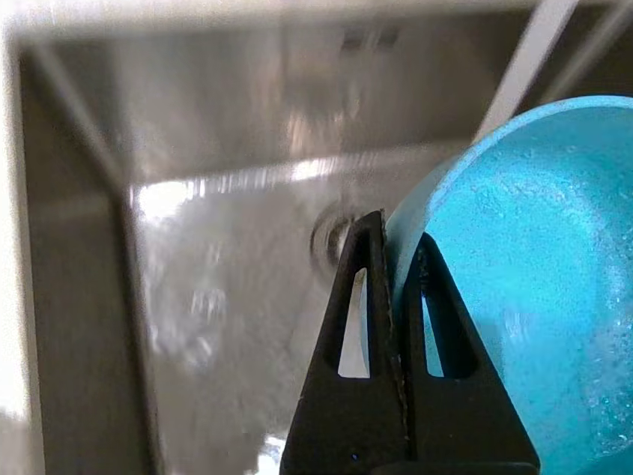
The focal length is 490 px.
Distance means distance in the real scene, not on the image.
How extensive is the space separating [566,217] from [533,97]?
1.311 ft

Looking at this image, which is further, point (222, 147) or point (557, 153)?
point (222, 147)

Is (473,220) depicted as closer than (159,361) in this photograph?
Yes

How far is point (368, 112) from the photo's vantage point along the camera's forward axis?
0.474 m

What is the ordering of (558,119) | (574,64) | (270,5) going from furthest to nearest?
1. (574,64)
2. (270,5)
3. (558,119)

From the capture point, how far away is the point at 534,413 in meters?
0.163

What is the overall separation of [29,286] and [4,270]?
0.053 feet

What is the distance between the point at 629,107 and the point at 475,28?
0.306 meters

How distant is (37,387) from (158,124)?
0.251 metres

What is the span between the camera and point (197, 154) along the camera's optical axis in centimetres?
47.6

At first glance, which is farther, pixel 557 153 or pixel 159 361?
pixel 159 361

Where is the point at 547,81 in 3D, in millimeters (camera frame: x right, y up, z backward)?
(238, 160, -494)

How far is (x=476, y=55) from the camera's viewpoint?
0.431 m

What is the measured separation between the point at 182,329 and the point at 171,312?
2.1 centimetres

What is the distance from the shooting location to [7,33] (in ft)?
1.048

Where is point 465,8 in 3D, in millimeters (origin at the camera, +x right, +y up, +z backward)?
(116, 178, -378)

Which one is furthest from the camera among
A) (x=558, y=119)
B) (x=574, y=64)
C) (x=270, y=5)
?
(x=574, y=64)

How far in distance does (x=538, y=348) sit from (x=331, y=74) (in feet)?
1.012

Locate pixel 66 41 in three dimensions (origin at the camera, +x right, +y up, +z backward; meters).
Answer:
(-0.162, 0.127, -0.327)

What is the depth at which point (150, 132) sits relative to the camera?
1.409 feet

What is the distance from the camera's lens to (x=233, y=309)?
49.2 cm

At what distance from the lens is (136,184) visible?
0.495 metres

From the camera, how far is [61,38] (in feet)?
1.065
